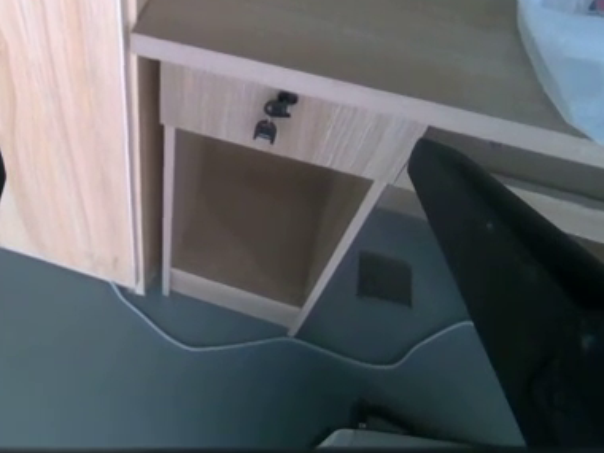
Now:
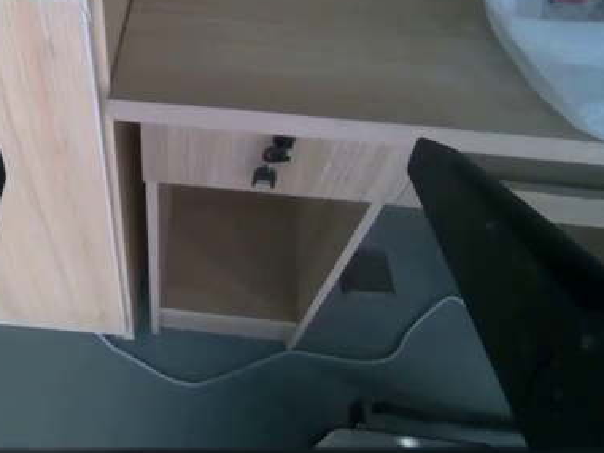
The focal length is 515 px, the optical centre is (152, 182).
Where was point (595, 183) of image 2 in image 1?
[602, 194]
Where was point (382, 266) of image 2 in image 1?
[404, 278]
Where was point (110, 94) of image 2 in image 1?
[135, 28]
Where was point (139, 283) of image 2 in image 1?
[154, 238]
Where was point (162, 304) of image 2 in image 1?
[174, 264]
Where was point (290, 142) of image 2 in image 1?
[292, 99]
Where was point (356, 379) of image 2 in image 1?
[352, 378]
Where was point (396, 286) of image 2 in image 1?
[414, 301]
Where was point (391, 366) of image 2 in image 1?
[391, 374]
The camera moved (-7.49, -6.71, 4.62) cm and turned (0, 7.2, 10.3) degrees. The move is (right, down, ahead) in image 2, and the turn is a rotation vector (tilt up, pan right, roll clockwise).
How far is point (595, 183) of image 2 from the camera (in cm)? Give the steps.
Same point in image 1: (602, 194)
Lens distortion: too large to triangulate
Depth by eye ≈ 53.6 cm
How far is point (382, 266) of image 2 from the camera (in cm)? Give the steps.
Same point in image 1: (404, 278)
Lens distortion: small
Without the rotation = (404, 278) rotated by (0, -7.2, -10.3) degrees = (340, 234)
Disparity in x = 340 − 382 = -42 px
Pixels from centre = 340 − 152 = 188 px
Depth = (focal length × move right − pixels from centre × move ahead) ÷ disparity = (515 × (-7.49) − 188 × 4.62) ÷ (-42) = (-3857.35 − 868.56) ÷ (-42) = -4725.91 ÷ (-42) = 112.5 cm
